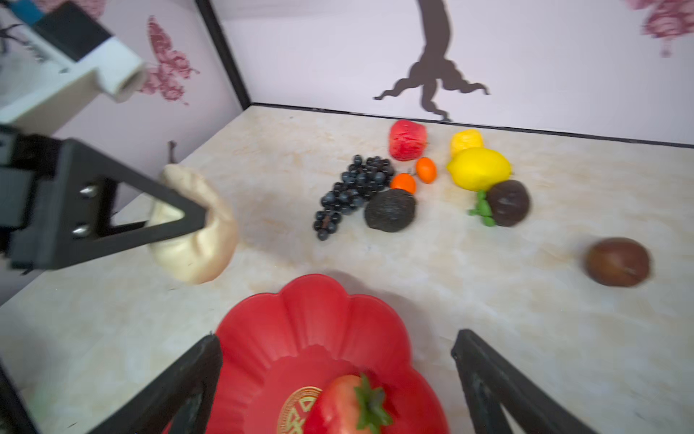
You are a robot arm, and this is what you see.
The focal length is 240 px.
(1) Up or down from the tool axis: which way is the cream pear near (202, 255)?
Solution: Move down.
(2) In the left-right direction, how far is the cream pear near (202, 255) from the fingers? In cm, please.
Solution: 10.3 centimetres left or so.
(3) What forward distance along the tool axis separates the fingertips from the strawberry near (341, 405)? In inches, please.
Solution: Estimated 2.1 inches.
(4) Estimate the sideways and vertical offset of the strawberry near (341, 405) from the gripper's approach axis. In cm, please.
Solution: It's 0.2 centimetres right and 14.6 centimetres down in the gripper's frame.
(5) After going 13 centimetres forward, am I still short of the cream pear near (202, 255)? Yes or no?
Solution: No.
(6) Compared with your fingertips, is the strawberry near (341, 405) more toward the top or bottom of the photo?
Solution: The strawberry near (341, 405) is closer to the bottom edge than the fingertips.
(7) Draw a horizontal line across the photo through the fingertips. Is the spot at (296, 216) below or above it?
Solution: The spot at (296, 216) appears above the fingertips in the photo.
